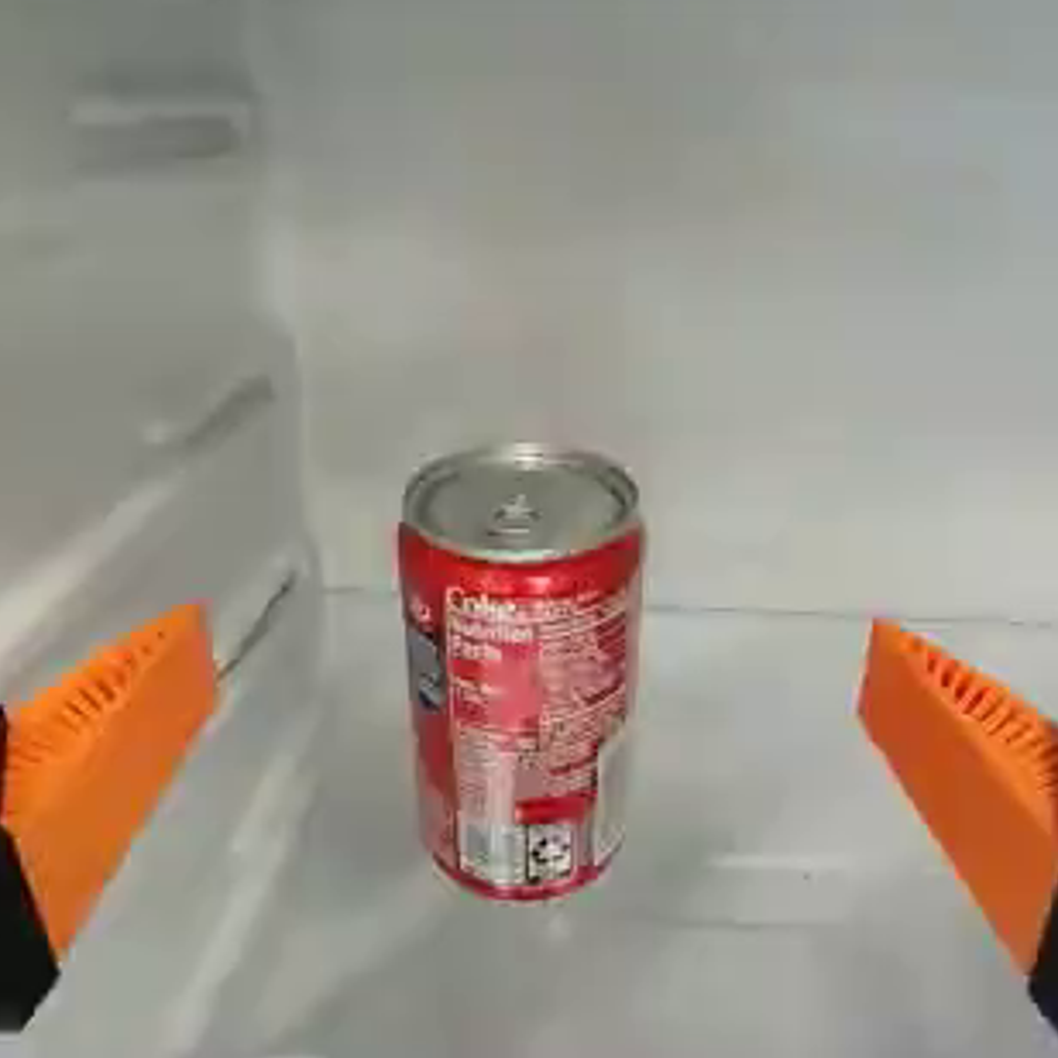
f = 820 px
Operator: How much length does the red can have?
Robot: 4.4 in
